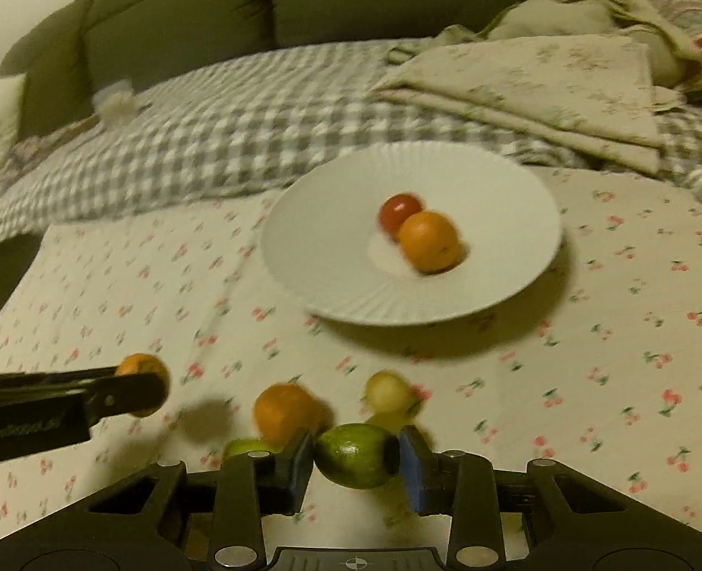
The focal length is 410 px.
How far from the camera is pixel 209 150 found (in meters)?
0.429

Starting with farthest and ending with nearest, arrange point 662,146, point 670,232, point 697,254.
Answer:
point 662,146, point 670,232, point 697,254

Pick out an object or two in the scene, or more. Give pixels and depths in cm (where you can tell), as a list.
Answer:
- yellow-green fruit (389, 394): 21.0 cm
- green fruit (246, 446)

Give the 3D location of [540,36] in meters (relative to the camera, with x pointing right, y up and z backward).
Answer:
(0.243, 0.338, -0.430)

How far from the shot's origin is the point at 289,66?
644 mm

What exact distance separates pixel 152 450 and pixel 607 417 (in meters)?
0.276

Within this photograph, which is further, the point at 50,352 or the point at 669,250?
the point at 50,352

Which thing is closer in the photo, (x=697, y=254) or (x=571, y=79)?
(x=697, y=254)

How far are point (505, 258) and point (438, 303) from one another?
6.4cm

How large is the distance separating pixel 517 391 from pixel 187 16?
1.031 m

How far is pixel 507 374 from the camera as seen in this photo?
221 mm

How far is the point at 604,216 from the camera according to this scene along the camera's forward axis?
288 mm

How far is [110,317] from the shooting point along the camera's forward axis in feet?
1.107

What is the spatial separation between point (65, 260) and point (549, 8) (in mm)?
790

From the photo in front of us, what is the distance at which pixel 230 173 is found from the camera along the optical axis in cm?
41.7

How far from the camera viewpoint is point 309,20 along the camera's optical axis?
2.450 ft

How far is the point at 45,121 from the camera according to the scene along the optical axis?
93.2 cm

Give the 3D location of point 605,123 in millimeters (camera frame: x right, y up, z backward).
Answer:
(245, 167, -326)
